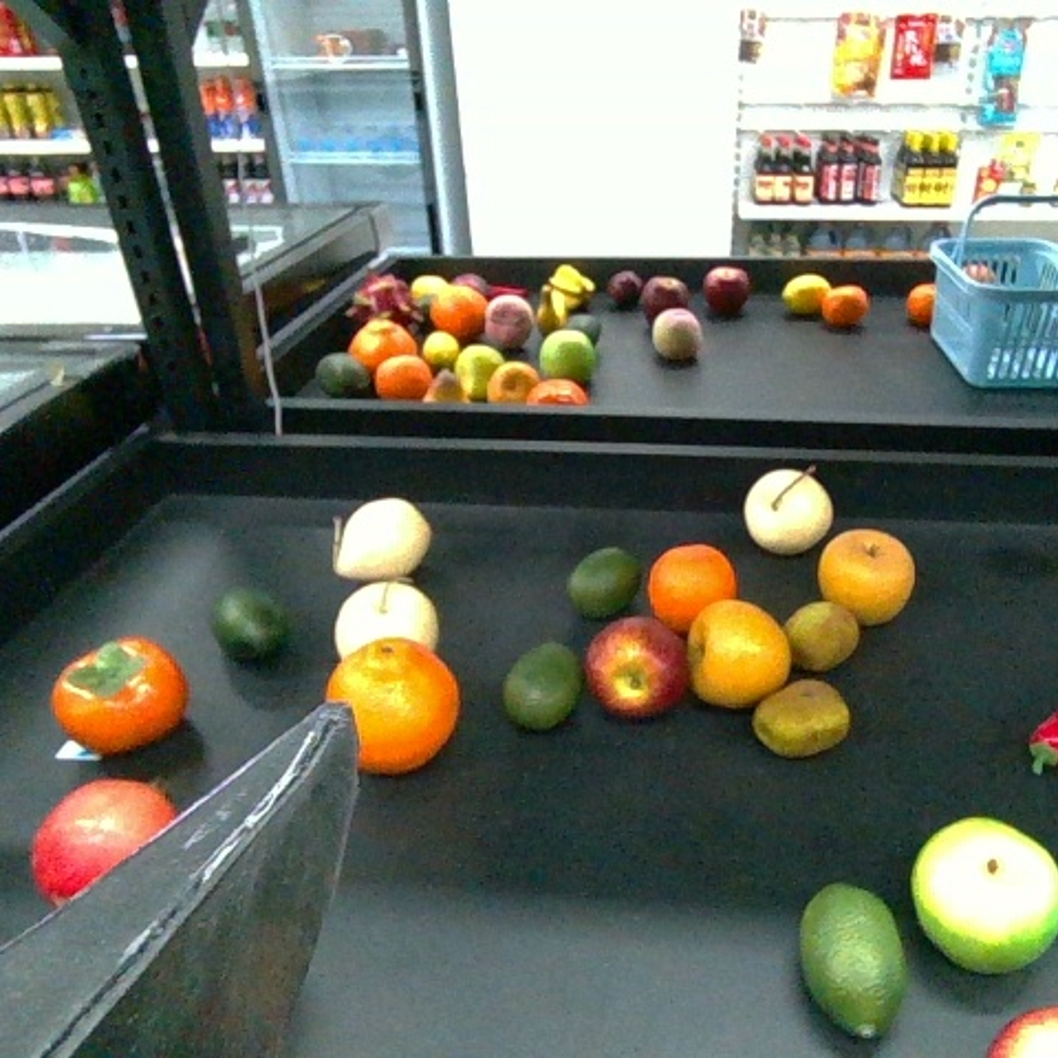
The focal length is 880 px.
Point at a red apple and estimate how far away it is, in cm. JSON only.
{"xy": [635, 668], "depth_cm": 68.9}
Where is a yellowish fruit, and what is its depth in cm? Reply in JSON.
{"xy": [739, 649], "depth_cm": 68.6}
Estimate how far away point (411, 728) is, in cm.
61.9
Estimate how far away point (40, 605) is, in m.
0.839
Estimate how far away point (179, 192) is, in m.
0.941
